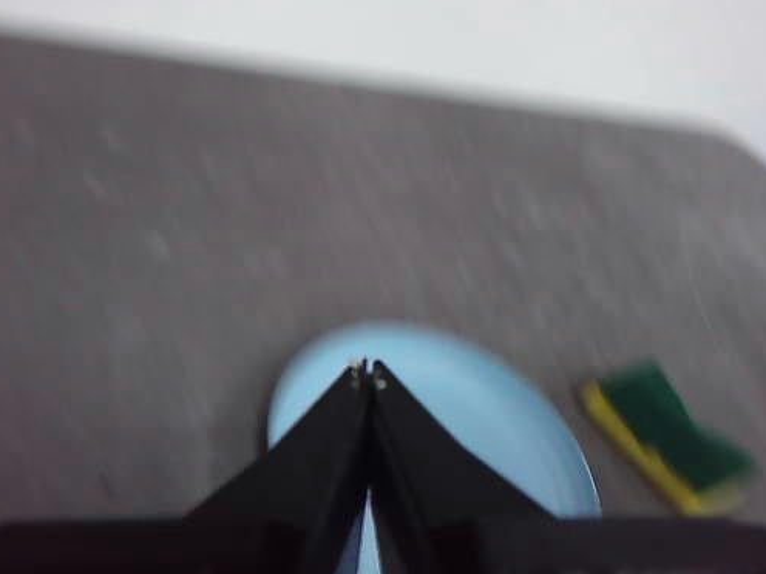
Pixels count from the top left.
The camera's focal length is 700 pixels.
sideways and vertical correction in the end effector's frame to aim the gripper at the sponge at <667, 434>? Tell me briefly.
You'd move 8.1 in to the right and 8.7 in down.

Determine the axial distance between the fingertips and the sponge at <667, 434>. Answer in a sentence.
Along where the gripper points, the separation between its tips and the sponge at <667, 434> is 11.5 in.

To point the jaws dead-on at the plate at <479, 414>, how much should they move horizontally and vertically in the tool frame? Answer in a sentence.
The gripper should go 2.9 in to the right and 7.7 in down.

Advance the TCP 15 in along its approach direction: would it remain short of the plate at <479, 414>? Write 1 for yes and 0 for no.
0

